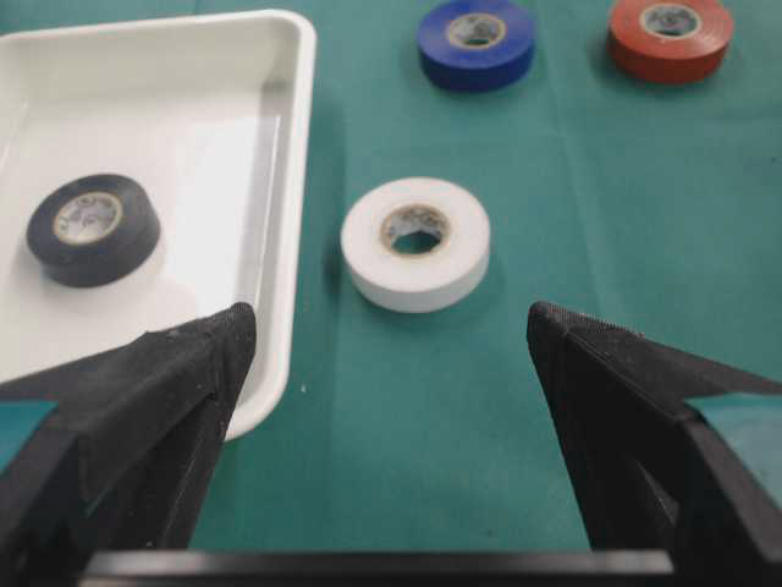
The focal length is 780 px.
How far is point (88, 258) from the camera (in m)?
0.40
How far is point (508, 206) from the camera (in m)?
0.43
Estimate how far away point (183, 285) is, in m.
0.41
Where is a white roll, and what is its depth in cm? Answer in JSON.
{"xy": [458, 251], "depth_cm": 38.6}
